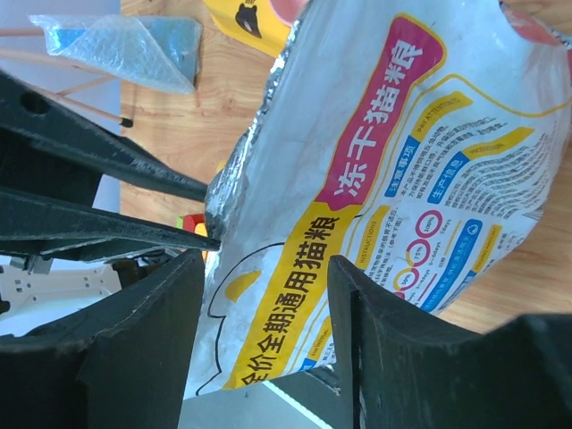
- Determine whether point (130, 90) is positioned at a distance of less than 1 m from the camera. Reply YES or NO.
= YES
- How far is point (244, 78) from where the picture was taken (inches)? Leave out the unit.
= 22.0
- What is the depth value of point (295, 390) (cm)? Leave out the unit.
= 54.1
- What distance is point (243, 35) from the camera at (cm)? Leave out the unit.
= 53.0
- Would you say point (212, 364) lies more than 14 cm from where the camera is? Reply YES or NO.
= YES
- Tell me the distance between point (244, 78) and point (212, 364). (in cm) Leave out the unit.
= 43.8
